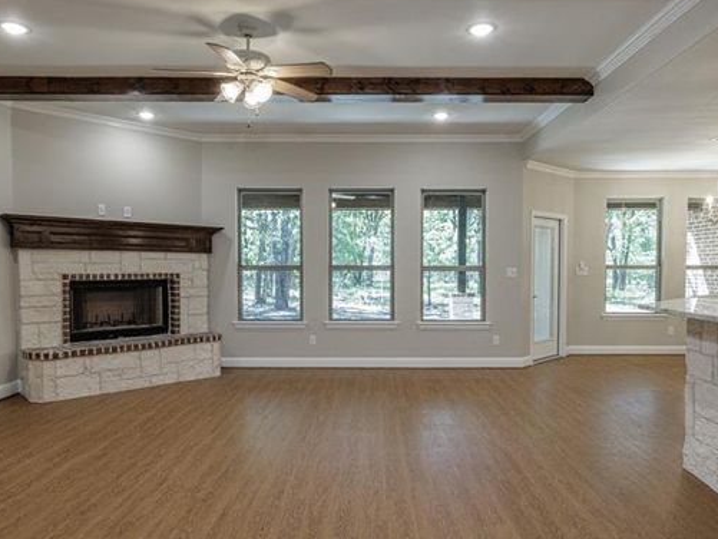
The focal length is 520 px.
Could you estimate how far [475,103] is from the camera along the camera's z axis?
500 centimetres

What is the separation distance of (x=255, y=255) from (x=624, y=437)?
464cm

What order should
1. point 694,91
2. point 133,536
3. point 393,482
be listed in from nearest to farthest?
1. point 133,536
2. point 393,482
3. point 694,91

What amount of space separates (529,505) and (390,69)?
3.40m

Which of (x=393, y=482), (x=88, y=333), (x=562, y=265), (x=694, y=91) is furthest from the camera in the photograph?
(x=562, y=265)

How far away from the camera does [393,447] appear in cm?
370

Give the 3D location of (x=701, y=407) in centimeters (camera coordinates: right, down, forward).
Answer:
(214, 87, 311)

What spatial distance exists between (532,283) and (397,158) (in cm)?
241

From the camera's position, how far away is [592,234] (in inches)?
290

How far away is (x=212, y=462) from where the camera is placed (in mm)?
3466

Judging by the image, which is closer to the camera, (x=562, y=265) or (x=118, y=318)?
(x=118, y=318)

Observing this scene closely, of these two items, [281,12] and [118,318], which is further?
[118,318]

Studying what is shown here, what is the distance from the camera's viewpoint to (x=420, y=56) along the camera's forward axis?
404 centimetres

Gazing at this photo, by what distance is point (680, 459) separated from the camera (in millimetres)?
3412

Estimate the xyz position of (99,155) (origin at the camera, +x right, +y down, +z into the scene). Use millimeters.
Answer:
(-2823, -1231, 5839)

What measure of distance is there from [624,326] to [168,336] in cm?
621

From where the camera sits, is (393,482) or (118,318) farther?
(118,318)

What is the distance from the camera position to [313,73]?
11.7 ft

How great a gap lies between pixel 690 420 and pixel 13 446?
185 inches

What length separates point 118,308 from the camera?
19.6 ft

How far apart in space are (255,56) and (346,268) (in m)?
3.40

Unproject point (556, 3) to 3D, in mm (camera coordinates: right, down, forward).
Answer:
(1192, -1585, 3133)

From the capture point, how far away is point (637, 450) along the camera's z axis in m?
3.59
